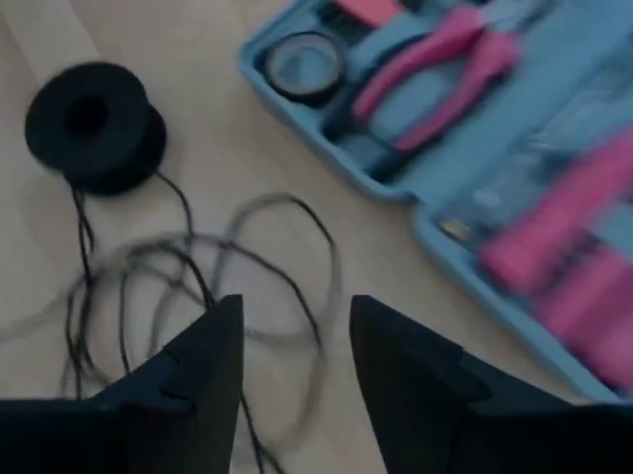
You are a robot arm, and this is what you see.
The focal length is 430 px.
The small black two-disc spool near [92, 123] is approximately 0.06 metres in width.
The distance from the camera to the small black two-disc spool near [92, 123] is 0.23 metres.
